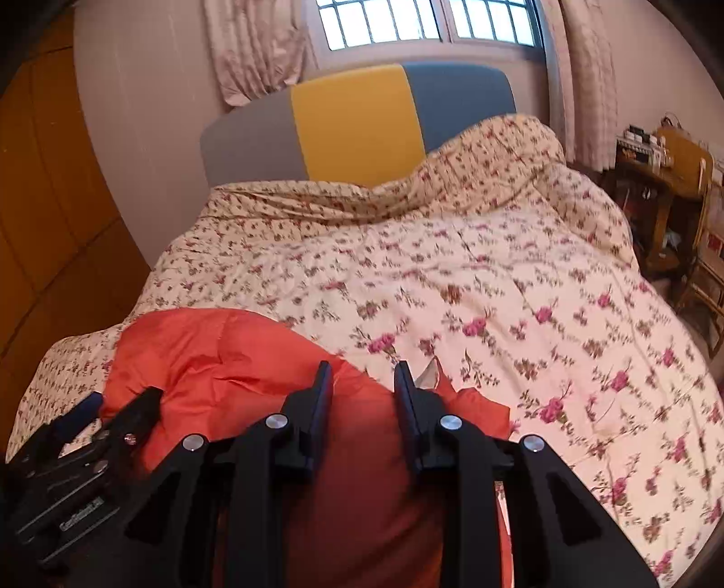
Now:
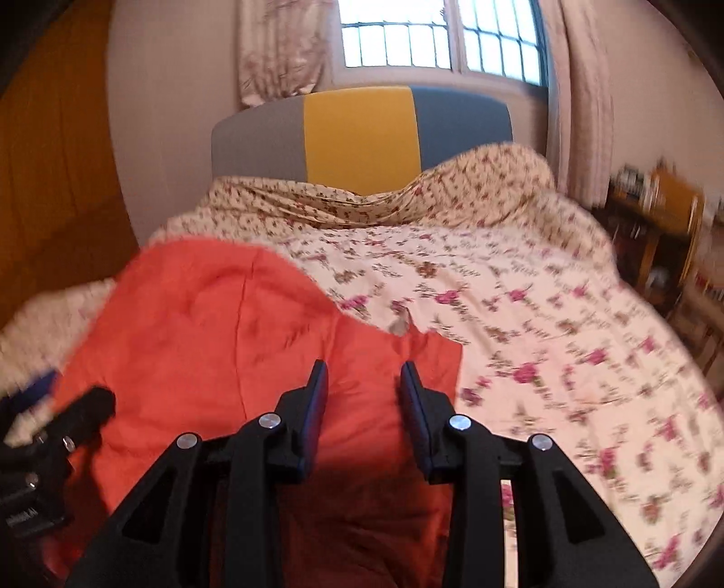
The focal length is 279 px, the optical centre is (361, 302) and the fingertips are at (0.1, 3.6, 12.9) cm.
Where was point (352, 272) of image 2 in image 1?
[375, 303]
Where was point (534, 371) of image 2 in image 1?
[560, 406]
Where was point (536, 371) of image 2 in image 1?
[562, 406]
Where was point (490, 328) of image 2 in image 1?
[519, 361]
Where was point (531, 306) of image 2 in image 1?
[557, 328]
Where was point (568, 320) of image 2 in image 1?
[593, 340]
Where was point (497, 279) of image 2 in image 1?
[523, 297]
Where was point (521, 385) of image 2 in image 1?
[548, 425]
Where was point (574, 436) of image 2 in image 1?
[592, 470]
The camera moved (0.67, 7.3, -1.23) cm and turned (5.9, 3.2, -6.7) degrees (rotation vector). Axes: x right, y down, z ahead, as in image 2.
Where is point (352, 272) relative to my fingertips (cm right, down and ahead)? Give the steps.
Match in image 1: (375, 303)
Lens distortion: small
Corrected for the turn = (375, 303) rotated by (-5.9, -3.2, 6.7) degrees = (358, 332)
Shift in y = 332 - 272 = 60 px
Pixels from centre = 332 - 302 = 30 px
Depth = (focal length × move down - pixels from centre × move ahead) / shift = (279 × 7.3 - 30 × (-1.23)) / 60 = (2036.7 - (-36.9)) / 60 = 2073.6 / 60 = 34.6 cm
Right of the camera = (x - centre x) × depth / focal length = (352 - 361) × 34.6 / 279 = -1.1 cm
Down from the camera = (y - centre y) × depth / focal length = (272 - 302) × 34.6 / 279 = -3.7 cm
From the fingertips = (right, down, depth) - fingertips = (-1.1, -3.7, 34.6) - (0.1, 3.6, 12.9) = (-1.2, -7.3, 21.7) cm
Between the fingers? no
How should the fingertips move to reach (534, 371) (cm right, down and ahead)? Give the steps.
Match in image 1: (560, 406)
Lens distortion: too large to triangulate
Estimated depth ≈ 19.8 cm
Right of the camera ≈ 14.6 cm
Down from the camera ≈ 5.8 cm
From the fingertips = (right, down, depth) - fingertips = (14.6, 5.8, 19.8) - (0.1, 3.6, 12.9) = (14.5, 2.2, 6.9) cm
Between the fingers? no
